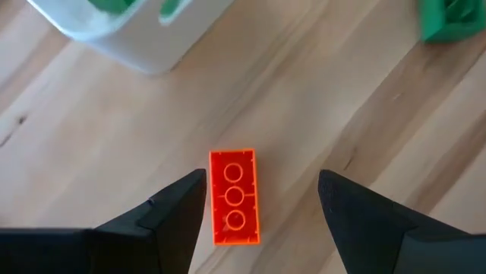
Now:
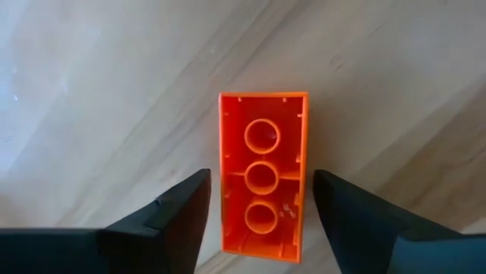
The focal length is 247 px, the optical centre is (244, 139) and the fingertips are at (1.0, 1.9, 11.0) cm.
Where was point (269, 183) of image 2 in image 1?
[238, 199]
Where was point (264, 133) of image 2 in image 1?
[234, 171]
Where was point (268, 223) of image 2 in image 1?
[240, 223]
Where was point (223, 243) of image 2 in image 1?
[214, 239]
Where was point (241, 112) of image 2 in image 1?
[221, 160]
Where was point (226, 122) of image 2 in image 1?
[213, 166]
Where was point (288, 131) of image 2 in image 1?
[246, 169]
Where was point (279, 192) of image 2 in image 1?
[244, 204]
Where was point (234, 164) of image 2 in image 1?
[218, 190]
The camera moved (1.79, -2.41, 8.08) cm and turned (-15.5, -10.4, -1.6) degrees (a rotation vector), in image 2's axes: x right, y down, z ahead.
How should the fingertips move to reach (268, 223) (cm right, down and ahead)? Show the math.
Same point in image 1: (240, 223)
Lens distortion: small
Without the rotation = (240, 223) rotated by (15.5, 10.4, 1.6) degrees = (283, 154)
Disparity in y = 154 - 223 = -69 px
Pixels from centre = 154 - 139 = 15 px
Depth = (focal length * move down - pixels from centre * move ahead) / disparity = (247 * (-2.41) - 15 * 8.08) / (-69) = (-595.27 - 121.2) / (-69) = -716.47 / (-69) = 10.4 cm
Right of the camera = (x - centre x) * depth / focal length = (268 - 244) * 10.4 / 247 = 1.0 cm
Down from the camera = (y - centre y) * depth / focal length = (223 - 139) * 10.4 / 247 = 3.5 cm
From the fingertips = (right, down, depth) - fingertips = (1.0, 3.5, 10.4) - (1.0, 1.9, 11.0) = (0.0, 1.6, -0.6) cm
Would closing now pinch that exact spot? maybe
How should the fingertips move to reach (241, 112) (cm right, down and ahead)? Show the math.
Same point in image 1: (221, 160)
Lens distortion: small
Without the rotation = (221, 160) rotated by (15.5, 10.4, 1.6) degrees = (267, 92)
Disparity in x = 267 - 241 = 26 px
Pixels from centre = 267 - 244 = 23 px
Depth = (focal length * move right - pixels from centre * move ahead) / disparity = (247 * 1.79 - 23 * 8.08) / 26 = (442.13 - 185.84) / 26 = 256.29 / 26 = 9.9 cm
Right of the camera = (x - centre x) * depth / focal length = (241 - 244) * 9.9 / 247 = -0.1 cm
Down from the camera = (y - centre y) * depth / focal length = (112 - 139) * 9.9 / 247 = -1.1 cm
From the fingertips = (right, down, depth) - fingertips = (-0.1, -1.1, 9.9) - (1.0, 1.9, 11.0) = (-1.1, -3.0, -1.1) cm
Would closing now pinch that exact spot? no
